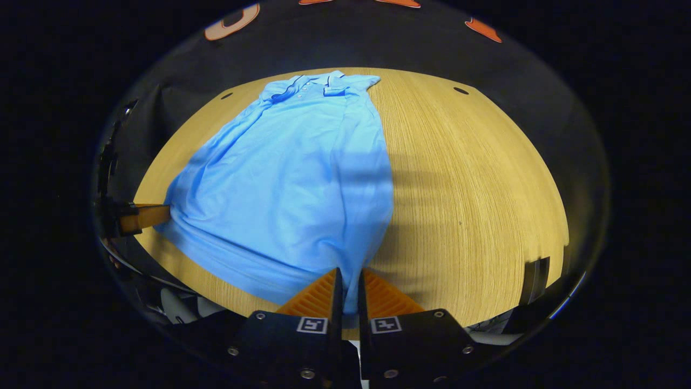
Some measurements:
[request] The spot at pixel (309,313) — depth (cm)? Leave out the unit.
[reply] 7.7
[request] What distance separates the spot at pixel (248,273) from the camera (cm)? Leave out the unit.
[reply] 13.1
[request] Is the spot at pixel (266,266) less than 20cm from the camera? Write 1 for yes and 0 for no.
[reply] 1
